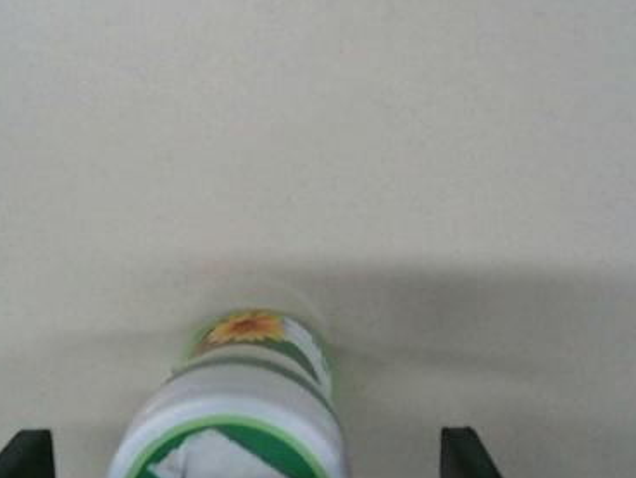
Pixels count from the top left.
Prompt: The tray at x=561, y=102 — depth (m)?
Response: It's roughly 0.213 meters from the lens.

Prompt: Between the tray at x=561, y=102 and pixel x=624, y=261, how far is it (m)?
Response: It comes to 0.056 meters.

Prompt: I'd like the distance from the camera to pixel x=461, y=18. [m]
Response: The camera is 0.209 meters from pixel x=461, y=18.

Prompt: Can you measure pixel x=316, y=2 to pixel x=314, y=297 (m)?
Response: Around 0.095 meters.

